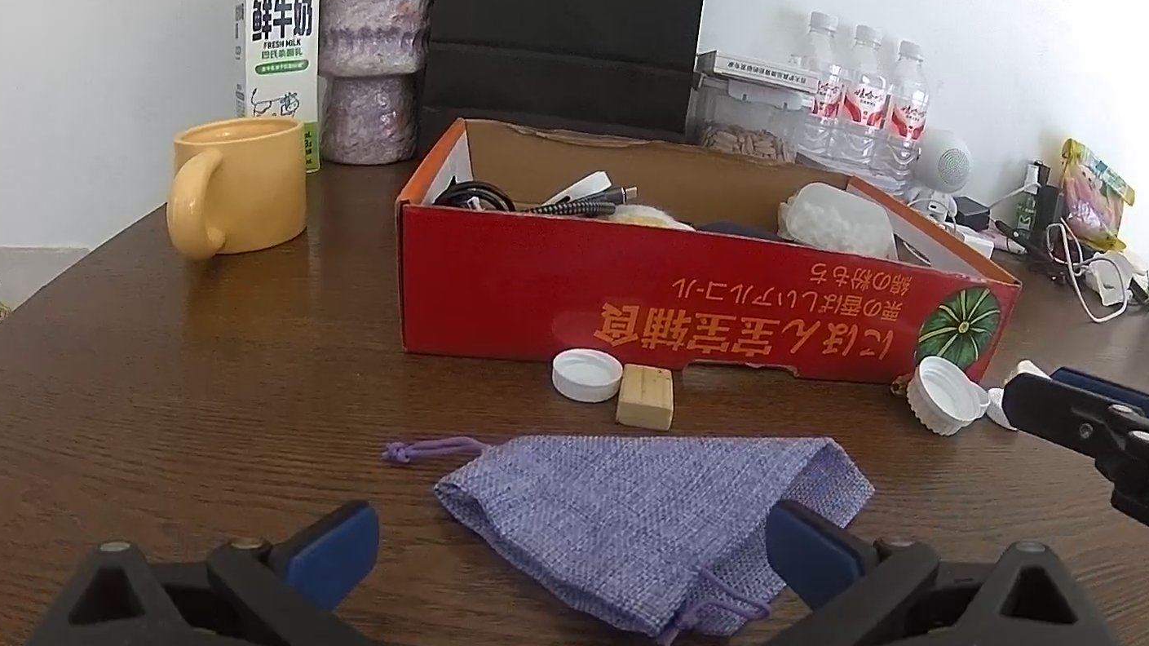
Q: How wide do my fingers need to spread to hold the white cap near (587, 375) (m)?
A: 0.030 m
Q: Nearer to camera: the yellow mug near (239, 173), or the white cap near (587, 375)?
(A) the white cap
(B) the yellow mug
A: A
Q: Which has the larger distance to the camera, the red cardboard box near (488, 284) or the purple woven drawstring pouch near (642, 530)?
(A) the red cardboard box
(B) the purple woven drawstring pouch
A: A
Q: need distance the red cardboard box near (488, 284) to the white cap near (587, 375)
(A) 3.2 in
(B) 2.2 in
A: B
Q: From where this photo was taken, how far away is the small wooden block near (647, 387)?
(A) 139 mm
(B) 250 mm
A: B
